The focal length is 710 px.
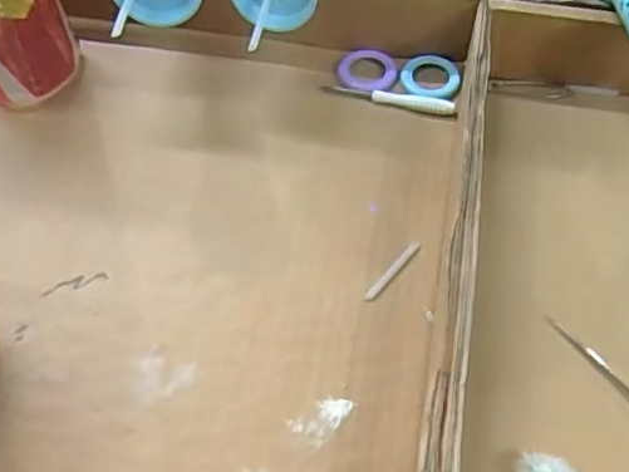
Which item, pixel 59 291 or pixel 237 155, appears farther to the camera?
pixel 237 155

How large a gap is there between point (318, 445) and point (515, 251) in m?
0.15

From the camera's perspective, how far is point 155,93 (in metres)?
0.46

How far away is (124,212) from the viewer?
413 mm

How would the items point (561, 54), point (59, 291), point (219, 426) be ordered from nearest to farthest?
1. point (219, 426)
2. point (59, 291)
3. point (561, 54)

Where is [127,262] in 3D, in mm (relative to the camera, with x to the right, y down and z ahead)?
(-102, 15, 395)

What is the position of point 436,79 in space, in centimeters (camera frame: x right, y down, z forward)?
(7.8, -10.1, 45.6)

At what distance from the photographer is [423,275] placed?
0.38 m

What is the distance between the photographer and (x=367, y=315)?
37.2cm

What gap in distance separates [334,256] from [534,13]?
187 mm

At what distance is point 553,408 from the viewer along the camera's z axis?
0.34 meters

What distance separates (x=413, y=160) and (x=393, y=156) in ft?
0.04

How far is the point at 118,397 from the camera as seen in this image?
354 mm

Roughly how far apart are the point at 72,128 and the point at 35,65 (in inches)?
1.64

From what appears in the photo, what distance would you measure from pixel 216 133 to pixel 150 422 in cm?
18.1

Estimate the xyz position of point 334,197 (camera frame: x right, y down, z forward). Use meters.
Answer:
(0.012, -0.022, 0.415)

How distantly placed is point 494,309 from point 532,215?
0.07 metres

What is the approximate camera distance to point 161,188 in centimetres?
42.0

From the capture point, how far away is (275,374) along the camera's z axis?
357 mm

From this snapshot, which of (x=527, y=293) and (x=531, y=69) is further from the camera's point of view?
(x=531, y=69)

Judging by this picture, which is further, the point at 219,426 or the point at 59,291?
the point at 59,291

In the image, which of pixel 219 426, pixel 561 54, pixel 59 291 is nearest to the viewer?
pixel 219 426

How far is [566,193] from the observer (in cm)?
40.7
